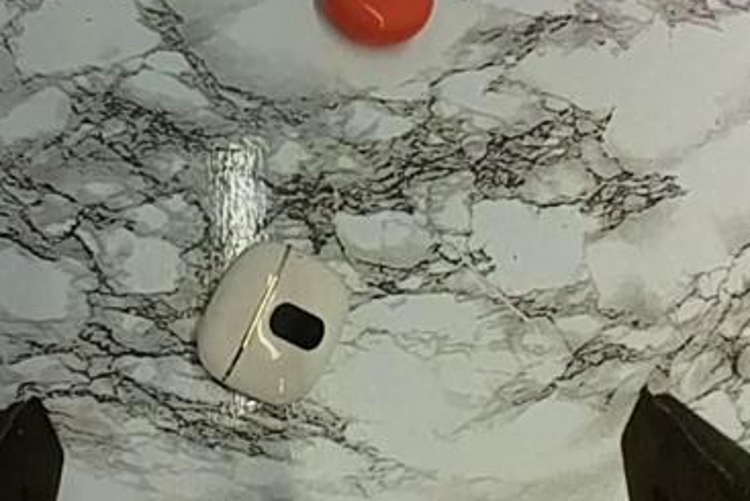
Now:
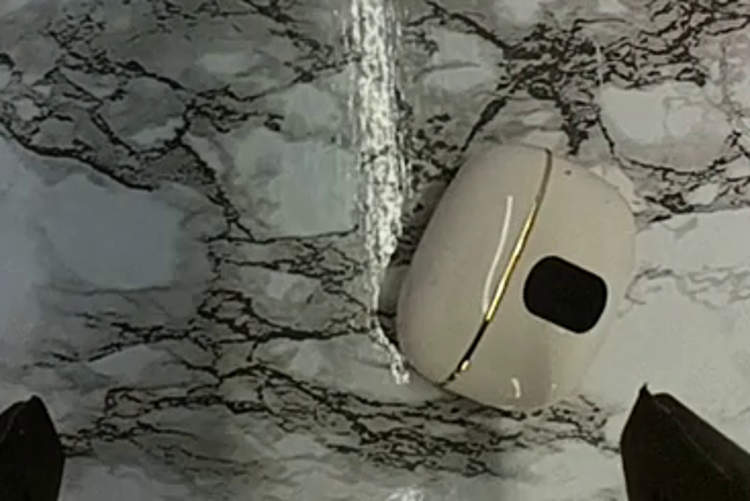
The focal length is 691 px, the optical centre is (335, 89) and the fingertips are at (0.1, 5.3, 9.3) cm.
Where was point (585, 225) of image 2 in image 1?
[310, 287]
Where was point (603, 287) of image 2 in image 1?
[322, 324]
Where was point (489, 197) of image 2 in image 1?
[250, 269]
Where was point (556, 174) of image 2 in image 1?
[292, 257]
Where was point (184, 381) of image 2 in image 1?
[68, 379]
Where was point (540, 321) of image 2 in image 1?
[280, 341]
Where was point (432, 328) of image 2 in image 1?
[215, 347]
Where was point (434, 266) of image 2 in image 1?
[218, 311]
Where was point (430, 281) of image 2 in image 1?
[215, 319]
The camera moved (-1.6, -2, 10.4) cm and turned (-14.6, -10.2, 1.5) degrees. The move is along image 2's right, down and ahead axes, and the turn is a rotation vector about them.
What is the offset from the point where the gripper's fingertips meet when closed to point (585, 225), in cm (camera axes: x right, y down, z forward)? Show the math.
Same point in image 1: (310, 287)
Lens distortion: too large to triangulate
Depth ≈ 13.0 cm
Right of the camera ≈ 5.0 cm
Down from the camera ≈ 2.7 cm
From the fingertips = (right, down, depth) - fingertips = (5.0, 2.7, 13.0) - (0.1, 5.3, 9.3) = (4.9, -2.6, 3.7) cm
Would closing now pinch that exact spot? no
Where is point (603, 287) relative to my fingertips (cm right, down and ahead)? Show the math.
Same point in image 1: (322, 324)
Lens distortion: too large to triangulate
Depth ≈ 12.7 cm
Right of the camera ≈ 5.4 cm
Down from the camera ≈ 4.0 cm
From the fingertips = (right, down, depth) - fingertips = (5.4, 4.0, 12.7) - (0.1, 5.3, 9.3) = (5.3, -1.3, 3.4) cm
Would closing now pinch that exact spot? no
